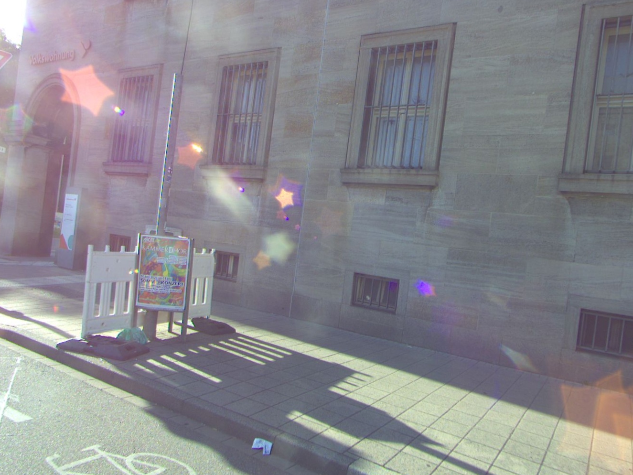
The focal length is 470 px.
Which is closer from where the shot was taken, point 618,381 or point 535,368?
point 618,381

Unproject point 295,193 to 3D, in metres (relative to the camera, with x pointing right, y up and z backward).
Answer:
(-0.37, 0.76, -8.52)

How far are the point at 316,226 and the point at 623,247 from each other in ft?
15.0

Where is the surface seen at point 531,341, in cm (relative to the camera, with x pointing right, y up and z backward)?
(288, -134, -617)

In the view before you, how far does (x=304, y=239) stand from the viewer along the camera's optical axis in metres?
8.33

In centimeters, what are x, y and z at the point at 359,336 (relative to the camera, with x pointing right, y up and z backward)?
(70, -152, -746)

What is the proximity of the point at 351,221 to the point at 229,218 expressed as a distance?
2759 mm

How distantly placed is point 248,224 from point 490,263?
4552 mm

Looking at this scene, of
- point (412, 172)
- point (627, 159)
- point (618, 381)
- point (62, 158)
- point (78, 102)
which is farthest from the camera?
point (62, 158)

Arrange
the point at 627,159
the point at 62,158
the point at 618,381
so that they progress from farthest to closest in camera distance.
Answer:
the point at 62,158 > the point at 627,159 > the point at 618,381

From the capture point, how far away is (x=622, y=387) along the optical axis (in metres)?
5.54

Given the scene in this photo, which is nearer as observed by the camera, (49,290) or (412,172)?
(412,172)

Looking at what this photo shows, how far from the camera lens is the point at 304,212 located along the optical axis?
27.6 ft

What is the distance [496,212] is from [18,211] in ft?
43.9

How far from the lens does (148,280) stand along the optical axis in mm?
5861

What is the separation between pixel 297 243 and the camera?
8413 mm

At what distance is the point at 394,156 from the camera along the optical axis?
297 inches

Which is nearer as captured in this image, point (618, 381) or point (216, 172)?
point (618, 381)

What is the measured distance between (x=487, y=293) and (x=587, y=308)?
4.15 ft

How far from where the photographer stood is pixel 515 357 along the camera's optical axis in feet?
20.5

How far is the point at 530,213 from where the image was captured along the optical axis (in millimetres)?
6333

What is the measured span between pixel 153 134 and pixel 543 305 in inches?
343

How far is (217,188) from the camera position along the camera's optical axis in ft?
31.6
